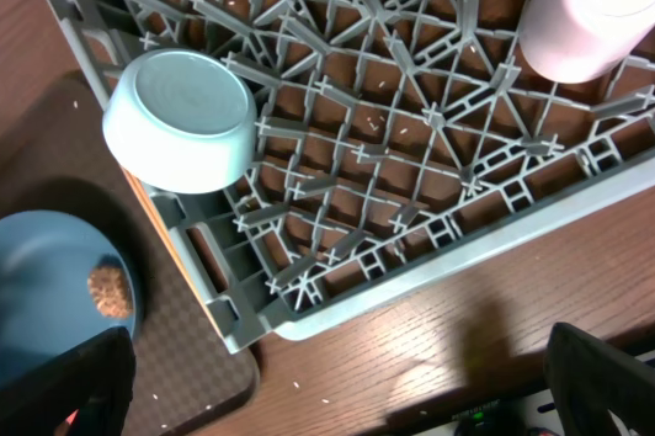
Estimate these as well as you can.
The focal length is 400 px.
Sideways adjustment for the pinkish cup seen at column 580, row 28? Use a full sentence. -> The lateral shift required before the jaws line up with the pinkish cup seen at column 580, row 28 is 12.9 cm right.
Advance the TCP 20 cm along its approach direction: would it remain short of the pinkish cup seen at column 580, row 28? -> no
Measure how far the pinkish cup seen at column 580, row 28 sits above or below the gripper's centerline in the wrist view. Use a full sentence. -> The gripper's vertical error to the pinkish cup seen at column 580, row 28, expressed in its own frame, is 7.2 cm up.
